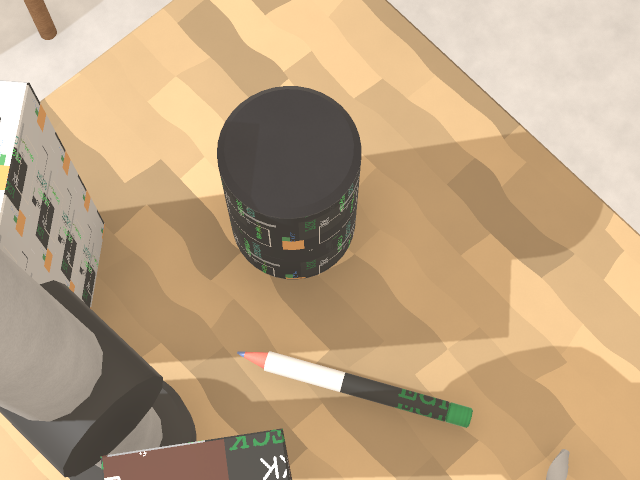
need width of the can at (290, 180)
a) 5.5 inches
b) 2.8 inches
-> b)
Estimate the distance that separates the can at (290, 180) and the marker at (361, 387).
a) 9.2 inches
b) 5.3 inches
-> b)
For this image, determine the depth of the can at (290, 180).
a) 95.7 inches
b) 45.2 inches
c) 21.4 inches
-> c)
